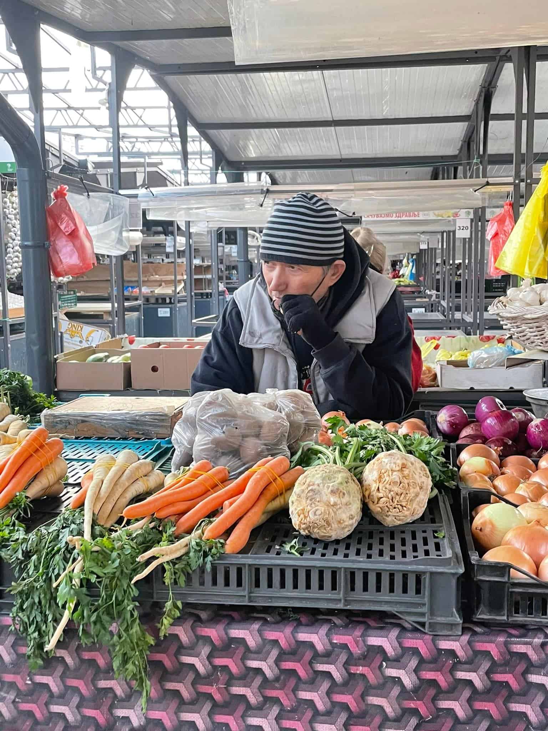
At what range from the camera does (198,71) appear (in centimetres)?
600

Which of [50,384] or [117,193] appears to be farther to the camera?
[117,193]

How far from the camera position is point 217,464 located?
67.4 inches

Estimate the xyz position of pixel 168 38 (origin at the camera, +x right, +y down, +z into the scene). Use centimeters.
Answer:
(-84, -262, 519)

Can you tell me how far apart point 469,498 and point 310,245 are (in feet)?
3.44

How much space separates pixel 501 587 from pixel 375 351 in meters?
1.45

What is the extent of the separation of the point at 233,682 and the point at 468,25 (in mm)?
2083

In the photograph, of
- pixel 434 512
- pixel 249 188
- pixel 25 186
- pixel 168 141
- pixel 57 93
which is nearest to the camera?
pixel 434 512

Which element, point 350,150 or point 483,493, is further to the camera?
point 350,150

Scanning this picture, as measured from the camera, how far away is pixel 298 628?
1.26 meters

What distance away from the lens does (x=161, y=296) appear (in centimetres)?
1362

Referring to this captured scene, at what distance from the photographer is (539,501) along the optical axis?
1680 mm

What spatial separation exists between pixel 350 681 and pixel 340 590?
165mm

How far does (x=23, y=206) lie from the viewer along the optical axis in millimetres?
4590

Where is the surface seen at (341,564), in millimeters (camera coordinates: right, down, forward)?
(131, 386, 1260)

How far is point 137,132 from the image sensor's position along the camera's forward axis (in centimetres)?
1759

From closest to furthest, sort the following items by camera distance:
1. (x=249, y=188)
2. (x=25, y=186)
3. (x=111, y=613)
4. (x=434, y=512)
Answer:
(x=111, y=613)
(x=434, y=512)
(x=25, y=186)
(x=249, y=188)

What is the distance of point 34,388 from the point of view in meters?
4.78

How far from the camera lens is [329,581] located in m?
1.28

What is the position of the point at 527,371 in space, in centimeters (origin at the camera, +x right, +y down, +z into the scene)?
(161, 4, 412)

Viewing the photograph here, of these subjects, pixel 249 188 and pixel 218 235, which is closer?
pixel 249 188

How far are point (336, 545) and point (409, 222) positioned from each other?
909cm

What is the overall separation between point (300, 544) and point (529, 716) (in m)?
0.52
